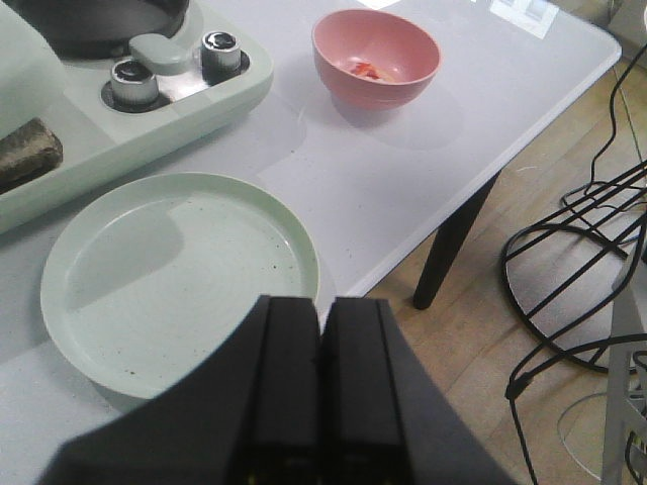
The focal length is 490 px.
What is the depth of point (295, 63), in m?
0.564
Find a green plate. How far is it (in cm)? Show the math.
Location: (160, 267)
Endpoints: (53, 341), (281, 203)
Apparent size = √((281 - 53)² + (341 - 203)²) = 267 px
True size ≈ 18.4 cm
Distance = focal length × true size / apparent size = 490 × 18.4 / 267 = 33.8 cm
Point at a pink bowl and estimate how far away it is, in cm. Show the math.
Location: (376, 60)
Endpoints: (314, 59), (440, 59)
Apparent size = 440 - 314 = 126 px
True size ≈ 13.4 cm
Distance = focal length × true size / apparent size = 490 × 13.4 / 126 = 52.1 cm
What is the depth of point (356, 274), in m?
0.396
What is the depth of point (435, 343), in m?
1.277
